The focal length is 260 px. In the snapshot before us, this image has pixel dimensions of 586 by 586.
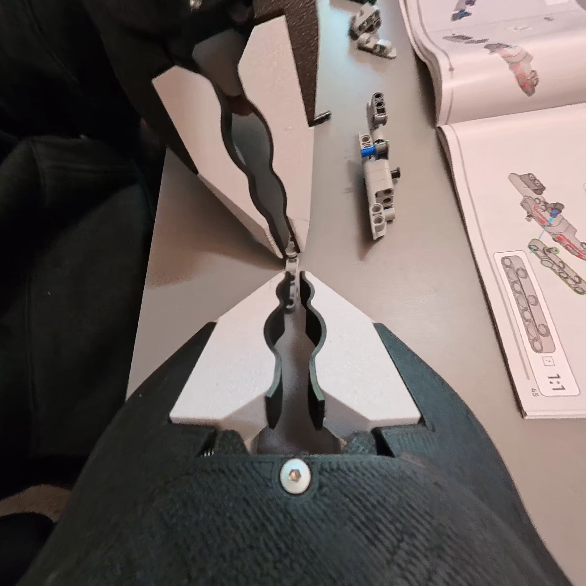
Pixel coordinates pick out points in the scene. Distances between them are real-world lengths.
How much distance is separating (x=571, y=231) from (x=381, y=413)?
0.18m

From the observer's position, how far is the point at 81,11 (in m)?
0.18

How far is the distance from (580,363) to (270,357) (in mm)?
158

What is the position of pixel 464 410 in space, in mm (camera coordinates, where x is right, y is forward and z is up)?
(44, 65, -30)

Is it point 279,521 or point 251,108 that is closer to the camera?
point 279,521

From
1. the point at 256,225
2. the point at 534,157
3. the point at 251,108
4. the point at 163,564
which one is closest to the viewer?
the point at 163,564

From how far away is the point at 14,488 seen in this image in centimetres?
16.5

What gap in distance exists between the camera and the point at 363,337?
0.09 metres

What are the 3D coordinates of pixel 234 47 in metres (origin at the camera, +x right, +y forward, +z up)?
(-0.028, 0.125, 0.116)

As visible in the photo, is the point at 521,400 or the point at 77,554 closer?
the point at 77,554

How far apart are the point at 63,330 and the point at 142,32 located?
0.17 m

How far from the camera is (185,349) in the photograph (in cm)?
8.3

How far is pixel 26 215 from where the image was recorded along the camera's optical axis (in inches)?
7.09

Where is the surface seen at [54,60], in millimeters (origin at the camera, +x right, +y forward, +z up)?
(-174, 192, 169)

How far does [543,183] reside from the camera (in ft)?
0.53

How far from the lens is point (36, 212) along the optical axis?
0.18m

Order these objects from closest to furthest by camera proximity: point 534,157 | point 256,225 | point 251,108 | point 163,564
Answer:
point 163,564 → point 251,108 → point 256,225 → point 534,157

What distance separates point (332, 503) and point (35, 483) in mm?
242

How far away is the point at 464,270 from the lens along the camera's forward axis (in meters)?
0.15

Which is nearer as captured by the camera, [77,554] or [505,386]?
[77,554]

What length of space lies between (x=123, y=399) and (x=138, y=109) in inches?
7.59

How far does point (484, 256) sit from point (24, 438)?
0.981 feet

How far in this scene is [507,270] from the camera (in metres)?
0.15
